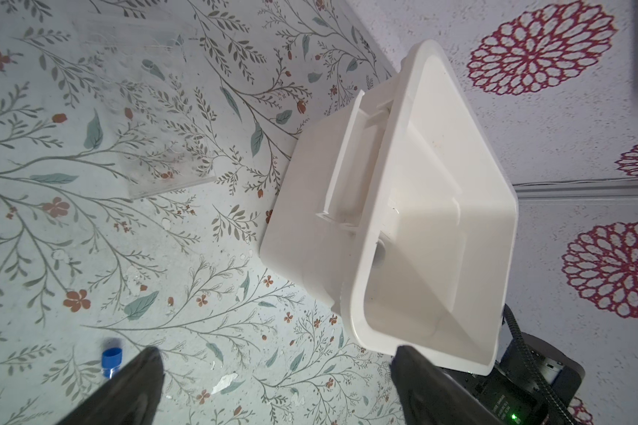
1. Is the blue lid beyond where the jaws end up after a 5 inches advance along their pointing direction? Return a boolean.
False
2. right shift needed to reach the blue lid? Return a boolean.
False
